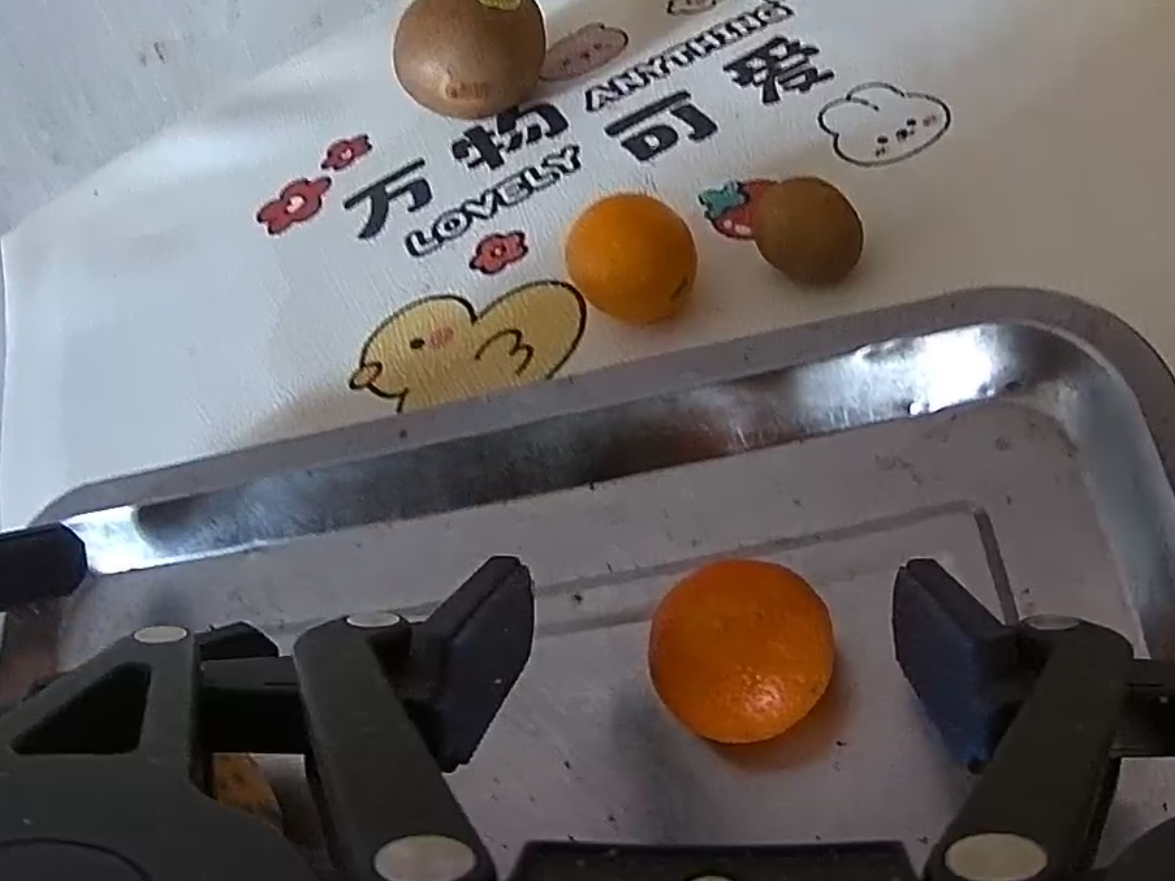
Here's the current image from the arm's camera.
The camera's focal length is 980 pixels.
1. If this photo were printed on thin paper and viewed from the front, which side would the tray at (1015, 439) be on, left or right?
Right
2. Sweeping sideways from the photo's centre, which direction gets you to the edge without ever passing the small brown fruit at (806, 228), right or left?
Left
